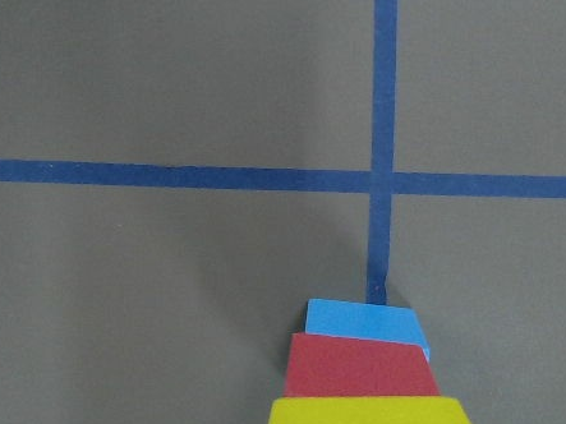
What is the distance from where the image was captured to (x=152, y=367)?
0.287 m

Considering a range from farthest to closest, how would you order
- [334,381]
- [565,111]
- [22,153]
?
[22,153]
[565,111]
[334,381]

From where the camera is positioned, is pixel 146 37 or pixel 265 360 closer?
pixel 146 37

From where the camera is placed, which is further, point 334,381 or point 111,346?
point 111,346

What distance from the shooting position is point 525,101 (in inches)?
9.95

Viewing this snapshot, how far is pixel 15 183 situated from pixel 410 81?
0.182 meters

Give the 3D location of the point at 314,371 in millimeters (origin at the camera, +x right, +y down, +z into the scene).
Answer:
(11, 53, 197)

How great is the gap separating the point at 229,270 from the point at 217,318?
24 millimetres

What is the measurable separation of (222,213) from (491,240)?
12.3 centimetres

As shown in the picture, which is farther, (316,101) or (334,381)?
(316,101)

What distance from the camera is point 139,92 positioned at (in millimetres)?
266

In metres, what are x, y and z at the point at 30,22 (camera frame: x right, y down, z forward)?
(-0.109, -0.082, 0.264)

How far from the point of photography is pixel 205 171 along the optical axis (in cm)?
26.9

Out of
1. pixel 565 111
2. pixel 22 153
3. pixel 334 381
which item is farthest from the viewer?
pixel 22 153

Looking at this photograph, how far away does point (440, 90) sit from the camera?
255 millimetres

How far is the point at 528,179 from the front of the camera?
25.9cm

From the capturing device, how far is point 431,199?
264 mm

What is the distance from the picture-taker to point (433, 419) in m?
0.148

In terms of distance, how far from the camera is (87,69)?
266mm

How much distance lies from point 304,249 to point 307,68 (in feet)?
0.266

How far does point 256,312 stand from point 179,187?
6.8 cm

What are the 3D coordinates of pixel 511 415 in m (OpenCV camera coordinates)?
(0.110, 0.098, 0.278)

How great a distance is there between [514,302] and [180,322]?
15.6 centimetres
